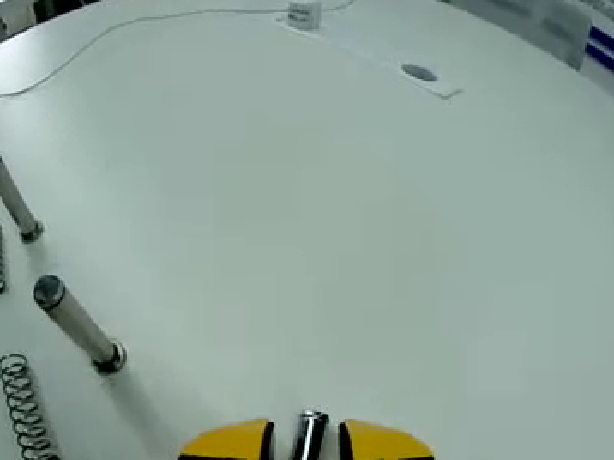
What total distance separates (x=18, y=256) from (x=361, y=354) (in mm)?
197

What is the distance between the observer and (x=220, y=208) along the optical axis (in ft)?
0.649

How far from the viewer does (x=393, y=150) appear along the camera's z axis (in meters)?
0.252

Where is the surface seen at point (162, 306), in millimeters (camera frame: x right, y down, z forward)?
(-67, 35, 155)

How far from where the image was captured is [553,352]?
0.507 ft

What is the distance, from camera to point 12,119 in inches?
10.07

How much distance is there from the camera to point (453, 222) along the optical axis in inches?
8.28

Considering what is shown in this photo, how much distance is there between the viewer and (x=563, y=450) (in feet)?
0.388

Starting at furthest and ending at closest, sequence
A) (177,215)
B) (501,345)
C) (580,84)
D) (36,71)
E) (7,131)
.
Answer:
(580,84)
(36,71)
(7,131)
(177,215)
(501,345)

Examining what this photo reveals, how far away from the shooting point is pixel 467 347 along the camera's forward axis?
6.10 inches

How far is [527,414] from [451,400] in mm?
43

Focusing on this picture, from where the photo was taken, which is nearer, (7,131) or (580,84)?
(7,131)

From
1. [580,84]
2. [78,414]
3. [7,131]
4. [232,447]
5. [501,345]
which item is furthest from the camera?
[580,84]

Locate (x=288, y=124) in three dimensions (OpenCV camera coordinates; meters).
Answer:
(-0.013, -0.078, 0.260)

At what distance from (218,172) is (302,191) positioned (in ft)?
0.177

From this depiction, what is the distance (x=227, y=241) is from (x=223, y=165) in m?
0.062

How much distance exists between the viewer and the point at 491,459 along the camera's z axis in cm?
11.8

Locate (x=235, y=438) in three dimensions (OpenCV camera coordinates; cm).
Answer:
(-2.0, 5.7, 8.7)

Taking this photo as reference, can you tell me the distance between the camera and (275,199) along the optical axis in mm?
206

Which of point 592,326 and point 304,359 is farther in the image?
point 592,326

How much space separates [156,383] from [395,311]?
113 millimetres

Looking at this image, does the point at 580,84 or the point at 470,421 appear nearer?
the point at 470,421

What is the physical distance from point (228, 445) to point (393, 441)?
0.045 meters
